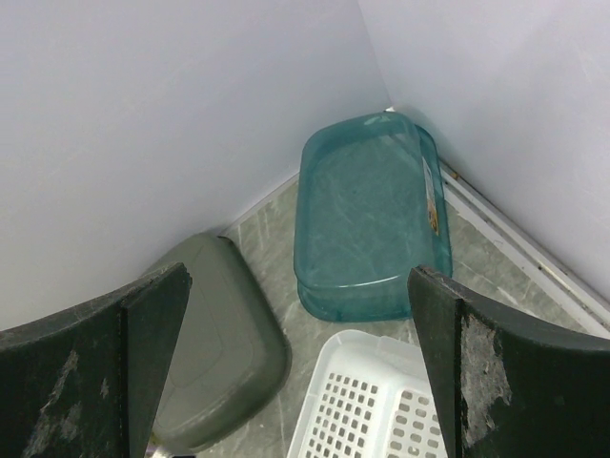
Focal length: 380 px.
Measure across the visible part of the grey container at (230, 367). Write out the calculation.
Real size ≈ 33.0 cm
Edges: (218, 237), (222, 437)
Apparent size = √((222 − 218)² + (437 − 237)²) = 200 px
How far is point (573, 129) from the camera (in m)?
0.344
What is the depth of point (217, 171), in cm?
66.9
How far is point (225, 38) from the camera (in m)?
0.523
